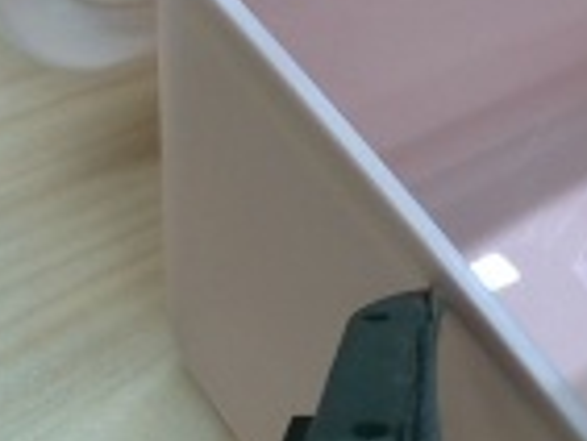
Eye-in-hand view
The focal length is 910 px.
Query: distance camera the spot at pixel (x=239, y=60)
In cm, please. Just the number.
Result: 12.3
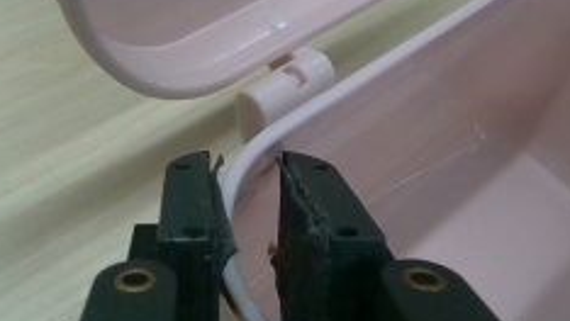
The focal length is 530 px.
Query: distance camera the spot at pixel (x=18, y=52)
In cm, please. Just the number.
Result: 25.1
